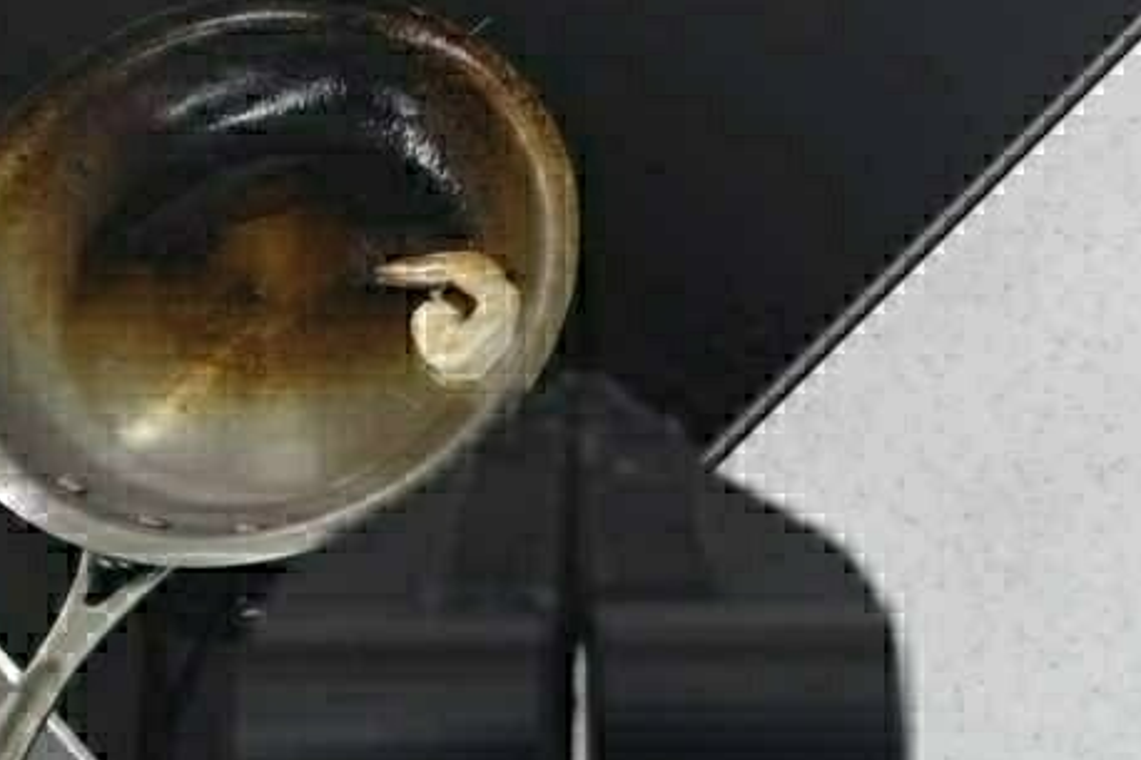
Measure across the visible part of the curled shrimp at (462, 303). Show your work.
Real size ≈ 3.5 cm
Endpoints: (412, 332), (507, 278)
Size in the image = √((507 − 412)² + (332 − 278)²) = 109 px
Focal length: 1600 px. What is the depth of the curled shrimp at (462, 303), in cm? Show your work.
Distance = focal length × real size ÷ size in the image = 1600 × 3.5 ÷ 109 = 51.4 cm
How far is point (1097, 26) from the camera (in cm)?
55.0
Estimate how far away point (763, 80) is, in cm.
54.8
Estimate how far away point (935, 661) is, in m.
0.455
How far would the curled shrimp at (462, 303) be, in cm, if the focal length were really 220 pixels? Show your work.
Distance = focal length × real size ÷ size in the image = 220 × 3.5 ÷ 109 = 7.1 cm
